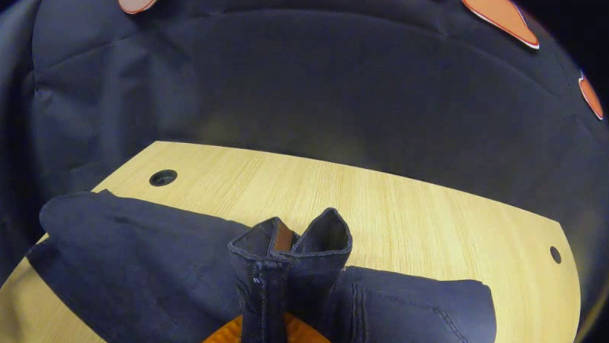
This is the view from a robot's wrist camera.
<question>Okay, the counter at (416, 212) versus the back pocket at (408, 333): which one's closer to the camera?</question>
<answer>back pocket</answer>
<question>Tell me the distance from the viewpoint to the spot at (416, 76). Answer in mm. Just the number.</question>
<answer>324</answer>
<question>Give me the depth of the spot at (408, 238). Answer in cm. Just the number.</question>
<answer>30.1</answer>
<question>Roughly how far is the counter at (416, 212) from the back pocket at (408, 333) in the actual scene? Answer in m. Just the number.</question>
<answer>0.235</answer>
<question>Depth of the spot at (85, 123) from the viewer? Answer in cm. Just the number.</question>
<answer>29.8</answer>
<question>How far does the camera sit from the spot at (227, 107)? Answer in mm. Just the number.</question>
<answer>399</answer>
